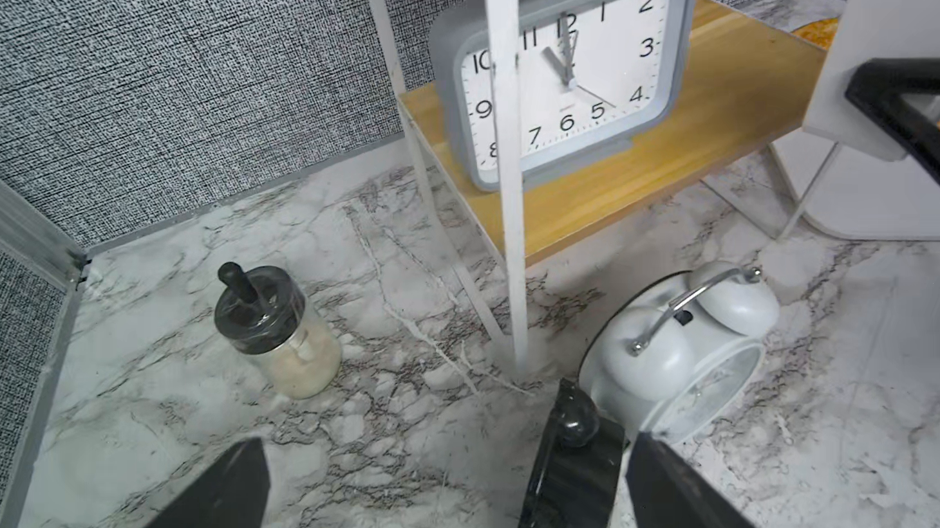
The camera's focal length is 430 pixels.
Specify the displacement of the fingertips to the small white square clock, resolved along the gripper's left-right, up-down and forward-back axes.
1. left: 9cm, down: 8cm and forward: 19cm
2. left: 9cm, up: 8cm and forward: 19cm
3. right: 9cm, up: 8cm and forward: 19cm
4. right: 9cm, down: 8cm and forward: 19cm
3
